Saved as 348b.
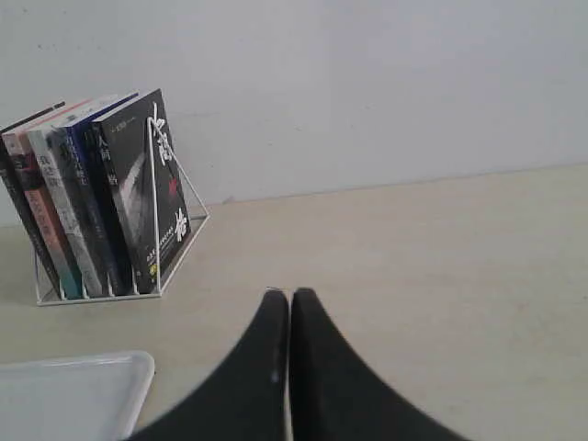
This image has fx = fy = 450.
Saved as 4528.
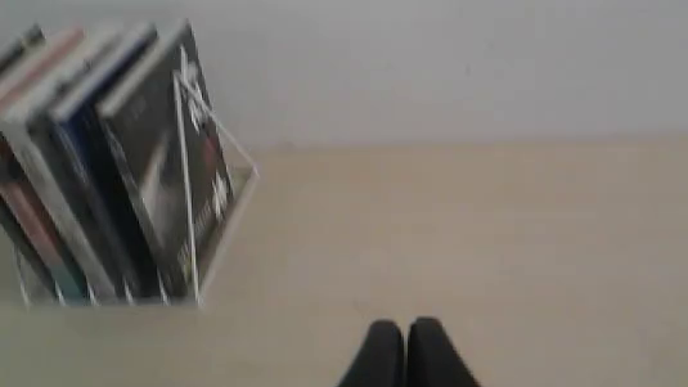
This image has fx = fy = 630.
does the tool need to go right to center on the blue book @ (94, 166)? No
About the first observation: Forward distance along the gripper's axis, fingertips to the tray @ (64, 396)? Roughly 21.7 centimetres.
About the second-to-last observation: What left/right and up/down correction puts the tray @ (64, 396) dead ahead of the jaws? About 19.6 centimetres to the left and 22.8 centimetres down.
